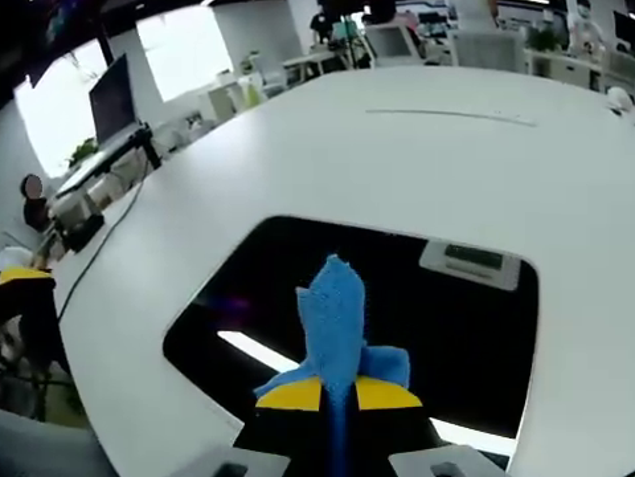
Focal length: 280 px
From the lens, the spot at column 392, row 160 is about 297 mm away.
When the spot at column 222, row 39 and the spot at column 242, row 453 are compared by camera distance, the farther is the spot at column 222, row 39.
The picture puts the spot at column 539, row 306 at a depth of 120 mm.
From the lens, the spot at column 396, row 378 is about 107 mm away.
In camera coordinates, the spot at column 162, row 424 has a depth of 129 mm.
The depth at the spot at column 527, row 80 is 557 mm.
